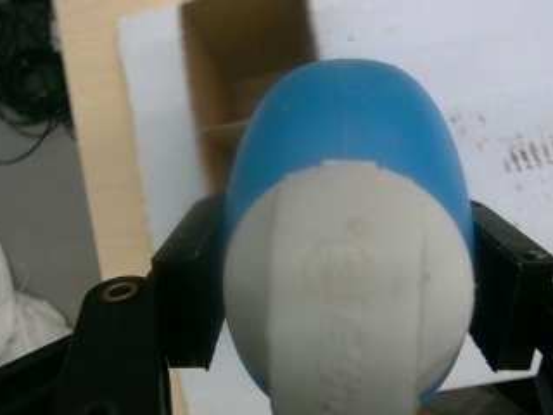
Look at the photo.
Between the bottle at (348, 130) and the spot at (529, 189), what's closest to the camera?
The bottle at (348, 130) is in front.
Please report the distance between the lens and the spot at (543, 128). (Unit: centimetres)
I'd say 39.2 cm.
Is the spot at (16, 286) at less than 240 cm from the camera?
yep
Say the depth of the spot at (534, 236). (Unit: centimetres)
Roughly 39.1 cm from the viewpoint.
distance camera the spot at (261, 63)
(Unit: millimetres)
406 mm, roughly.
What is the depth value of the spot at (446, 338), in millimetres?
It's about 62 mm away.
